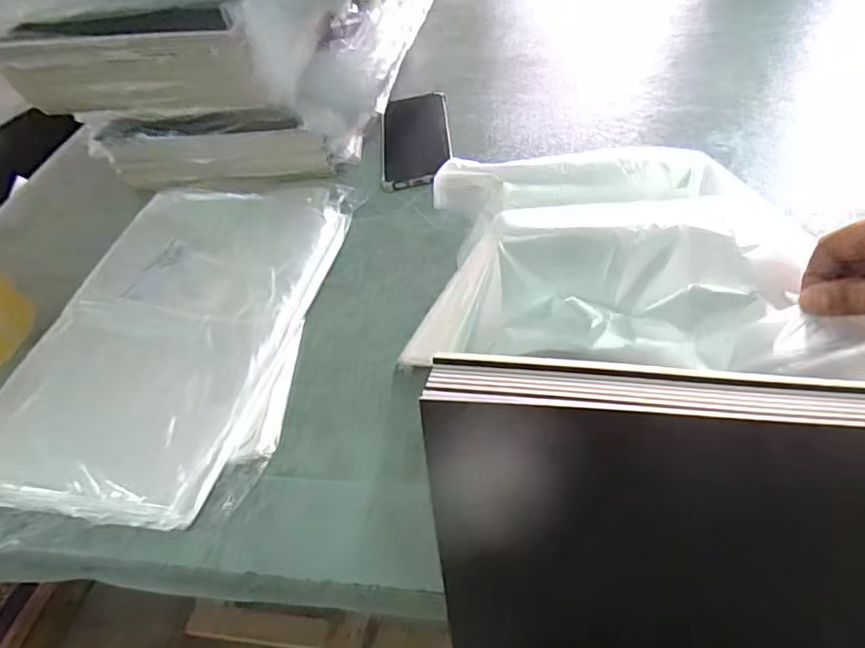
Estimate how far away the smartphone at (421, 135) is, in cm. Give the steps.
Opposite edges: (416, 96), (416, 186)
True size across the view ≈ 10.8 cm
Apparent size = 186 - 96 = 90 px
Focal length ≈ 560 px
Distance from the camera = focal length · true size / apparent size = 560 · 10.8 / 90 = 67.2 cm
